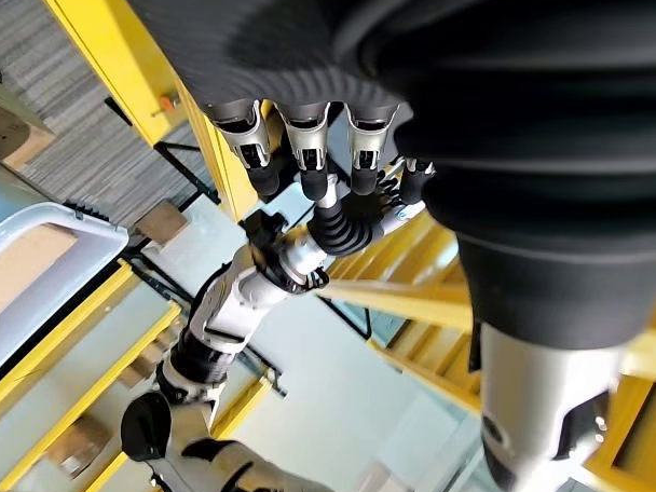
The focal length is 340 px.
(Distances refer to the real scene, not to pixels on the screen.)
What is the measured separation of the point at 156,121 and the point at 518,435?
4.605 ft

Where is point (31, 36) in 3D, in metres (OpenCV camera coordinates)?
(-0.762, -0.539, 0.900)

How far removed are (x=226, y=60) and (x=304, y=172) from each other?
0.10 meters

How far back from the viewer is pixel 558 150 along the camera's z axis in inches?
1.91

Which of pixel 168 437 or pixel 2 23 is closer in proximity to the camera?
pixel 168 437

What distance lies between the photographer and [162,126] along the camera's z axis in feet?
4.19

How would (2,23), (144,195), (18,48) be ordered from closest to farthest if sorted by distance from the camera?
(2,23) < (18,48) < (144,195)

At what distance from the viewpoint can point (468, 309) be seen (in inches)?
12.55

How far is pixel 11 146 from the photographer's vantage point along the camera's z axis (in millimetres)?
836

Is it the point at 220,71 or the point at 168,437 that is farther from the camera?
the point at 168,437

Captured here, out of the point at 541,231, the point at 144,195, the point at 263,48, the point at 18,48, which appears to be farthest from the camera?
the point at 144,195

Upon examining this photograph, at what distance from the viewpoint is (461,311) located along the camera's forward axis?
0.34m

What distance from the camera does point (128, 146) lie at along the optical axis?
1650mm

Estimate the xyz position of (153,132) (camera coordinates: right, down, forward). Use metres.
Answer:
(-0.629, -0.408, 1.256)

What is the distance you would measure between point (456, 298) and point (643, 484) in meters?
0.43

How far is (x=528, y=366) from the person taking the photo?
0.07 m

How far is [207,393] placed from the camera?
41.4 centimetres

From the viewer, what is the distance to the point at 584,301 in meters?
0.06

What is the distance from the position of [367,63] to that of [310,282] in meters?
0.30

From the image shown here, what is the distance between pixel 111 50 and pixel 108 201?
1245 mm

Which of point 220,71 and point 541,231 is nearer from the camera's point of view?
point 541,231

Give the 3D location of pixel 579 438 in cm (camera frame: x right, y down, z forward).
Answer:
(5.9, 4.5, 7.5)

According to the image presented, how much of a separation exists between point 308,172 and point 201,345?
29.1 cm
